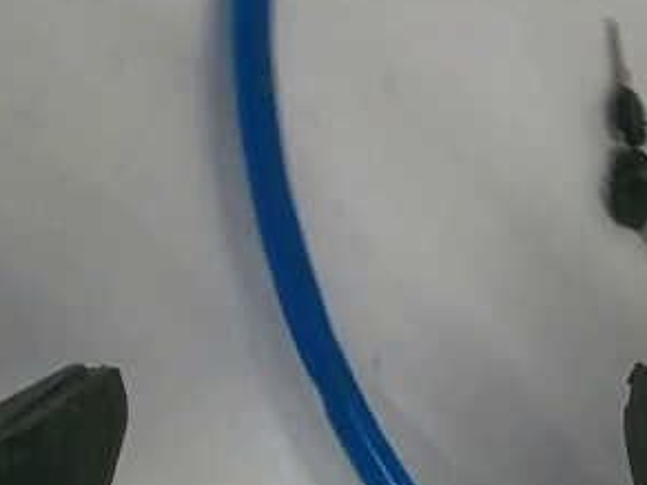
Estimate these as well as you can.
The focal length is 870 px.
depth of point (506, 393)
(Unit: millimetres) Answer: 295 mm
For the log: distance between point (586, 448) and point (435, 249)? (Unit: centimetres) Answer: 9.8 cm
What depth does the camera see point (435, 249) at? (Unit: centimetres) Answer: 28.6 cm
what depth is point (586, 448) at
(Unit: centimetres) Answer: 31.2 cm
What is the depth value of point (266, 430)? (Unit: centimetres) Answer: 24.4 cm
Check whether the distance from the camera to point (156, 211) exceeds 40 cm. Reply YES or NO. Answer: NO
